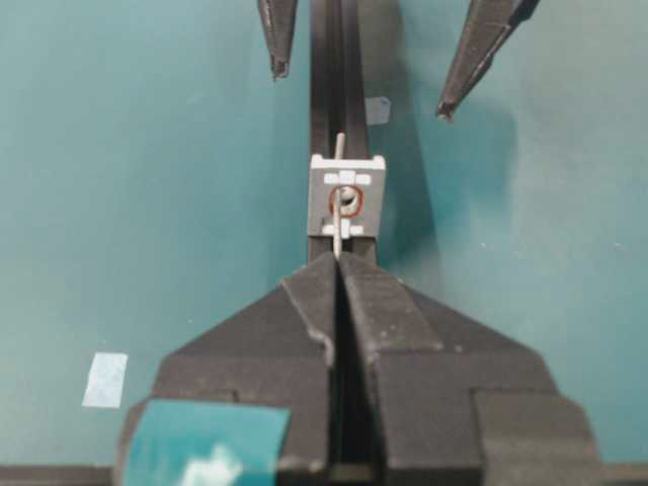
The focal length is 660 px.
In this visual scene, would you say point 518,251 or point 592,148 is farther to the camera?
point 592,148

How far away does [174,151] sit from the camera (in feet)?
0.839

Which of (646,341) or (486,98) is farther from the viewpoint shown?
(486,98)

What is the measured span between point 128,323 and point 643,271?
0.175 m

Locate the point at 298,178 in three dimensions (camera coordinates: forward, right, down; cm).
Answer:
(25.0, -0.8, -2.8)

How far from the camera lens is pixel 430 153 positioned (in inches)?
10.34

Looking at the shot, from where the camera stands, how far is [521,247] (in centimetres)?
23.4

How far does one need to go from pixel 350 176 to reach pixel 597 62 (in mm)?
199

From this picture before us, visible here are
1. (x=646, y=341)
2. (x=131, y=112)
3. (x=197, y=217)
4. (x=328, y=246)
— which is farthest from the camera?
(x=131, y=112)

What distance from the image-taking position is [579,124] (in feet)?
0.913

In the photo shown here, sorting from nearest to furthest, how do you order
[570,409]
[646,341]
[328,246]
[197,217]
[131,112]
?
1. [570,409]
2. [328,246]
3. [646,341]
4. [197,217]
5. [131,112]

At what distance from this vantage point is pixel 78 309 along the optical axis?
0.209 meters

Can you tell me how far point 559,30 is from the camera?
32.2cm

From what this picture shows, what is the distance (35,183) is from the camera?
0.793 feet

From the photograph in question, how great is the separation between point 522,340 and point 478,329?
0.403 ft

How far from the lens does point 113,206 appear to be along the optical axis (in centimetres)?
23.6

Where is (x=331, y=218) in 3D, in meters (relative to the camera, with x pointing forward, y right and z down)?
(0.180, 0.003, -0.009)

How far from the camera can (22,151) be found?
9.92 inches

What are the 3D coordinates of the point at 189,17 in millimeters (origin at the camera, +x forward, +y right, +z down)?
(314, -62, -112)

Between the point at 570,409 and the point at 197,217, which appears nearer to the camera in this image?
the point at 570,409

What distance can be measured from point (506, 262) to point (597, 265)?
1.27 inches

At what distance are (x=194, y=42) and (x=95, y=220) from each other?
0.112 meters

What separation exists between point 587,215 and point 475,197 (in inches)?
1.65
